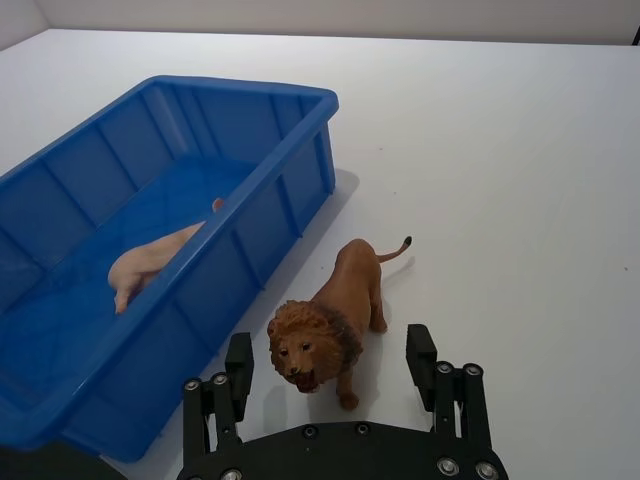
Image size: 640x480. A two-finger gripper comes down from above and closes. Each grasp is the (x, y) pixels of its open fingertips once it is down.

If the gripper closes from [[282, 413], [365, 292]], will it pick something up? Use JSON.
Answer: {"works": false, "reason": "slips"}

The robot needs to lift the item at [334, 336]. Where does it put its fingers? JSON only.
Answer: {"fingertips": [[311, 417], [375, 243]]}

